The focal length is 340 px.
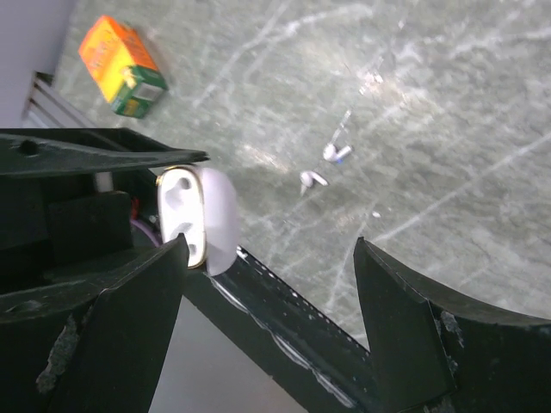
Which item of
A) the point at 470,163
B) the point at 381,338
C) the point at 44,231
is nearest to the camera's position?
the point at 381,338

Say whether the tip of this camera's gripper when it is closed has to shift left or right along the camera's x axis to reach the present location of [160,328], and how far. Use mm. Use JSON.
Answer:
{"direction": "left", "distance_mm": 37}

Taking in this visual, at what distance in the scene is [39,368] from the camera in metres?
0.06

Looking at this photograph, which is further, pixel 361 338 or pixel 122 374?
pixel 361 338

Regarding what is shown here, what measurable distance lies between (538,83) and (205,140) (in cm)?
36.7

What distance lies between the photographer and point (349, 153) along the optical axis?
14.61 inches

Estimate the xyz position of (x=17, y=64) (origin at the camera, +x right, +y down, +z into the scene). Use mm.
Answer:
(-453, -242, 575)

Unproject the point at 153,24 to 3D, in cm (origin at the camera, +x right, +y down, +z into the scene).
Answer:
(-18.4, -25.9, 48.2)

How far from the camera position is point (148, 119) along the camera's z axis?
0.50 metres

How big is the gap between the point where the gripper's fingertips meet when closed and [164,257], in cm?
4.6

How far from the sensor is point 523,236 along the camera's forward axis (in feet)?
1.01

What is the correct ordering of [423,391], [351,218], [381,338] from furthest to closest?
[351,218], [381,338], [423,391]

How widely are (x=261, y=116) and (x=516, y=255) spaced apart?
1.007ft

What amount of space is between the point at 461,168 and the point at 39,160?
333 millimetres

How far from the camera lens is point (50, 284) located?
0.581ft

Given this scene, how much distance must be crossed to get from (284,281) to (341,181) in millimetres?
143

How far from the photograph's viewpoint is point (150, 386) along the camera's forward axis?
0.11m

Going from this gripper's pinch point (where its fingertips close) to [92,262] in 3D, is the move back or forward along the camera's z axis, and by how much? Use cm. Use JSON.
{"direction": "forward", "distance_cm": 5.1}

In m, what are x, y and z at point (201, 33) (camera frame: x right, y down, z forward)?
(-0.107, -0.228, 0.447)

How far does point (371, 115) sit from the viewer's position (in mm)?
358

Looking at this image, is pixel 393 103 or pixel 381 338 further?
pixel 393 103

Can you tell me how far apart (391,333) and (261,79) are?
0.37 meters

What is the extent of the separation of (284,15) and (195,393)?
20.81 inches

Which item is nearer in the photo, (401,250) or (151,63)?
(401,250)

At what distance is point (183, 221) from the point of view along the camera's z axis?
167mm

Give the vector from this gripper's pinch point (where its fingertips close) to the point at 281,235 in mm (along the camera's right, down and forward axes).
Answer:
(6, 19, 267)

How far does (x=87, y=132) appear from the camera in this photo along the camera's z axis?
197 millimetres
